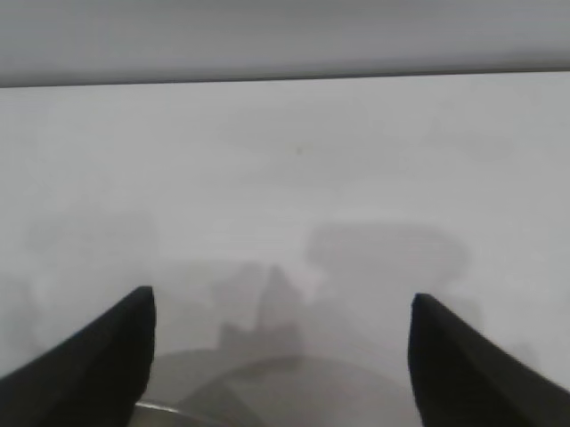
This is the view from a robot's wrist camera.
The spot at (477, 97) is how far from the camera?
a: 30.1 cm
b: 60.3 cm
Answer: a
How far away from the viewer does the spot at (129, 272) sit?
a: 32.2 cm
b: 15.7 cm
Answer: a
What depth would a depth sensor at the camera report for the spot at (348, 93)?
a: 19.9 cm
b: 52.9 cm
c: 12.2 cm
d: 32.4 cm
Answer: d
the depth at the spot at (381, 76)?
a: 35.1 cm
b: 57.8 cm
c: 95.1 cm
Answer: a
